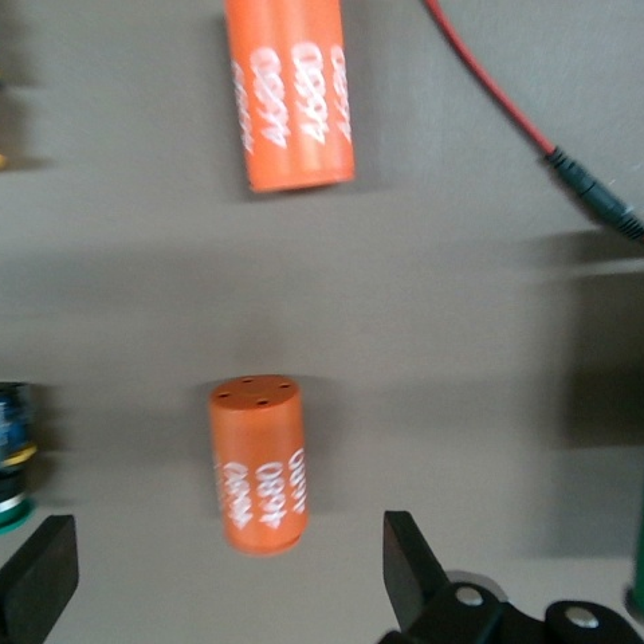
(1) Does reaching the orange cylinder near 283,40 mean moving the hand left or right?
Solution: Relative to my fingers, the orange cylinder near 283,40 is on my right.
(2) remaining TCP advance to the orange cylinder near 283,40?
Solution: In the gripper's forward direction, the gap from the tips to the orange cylinder near 283,40 measures 4.7 centimetres.
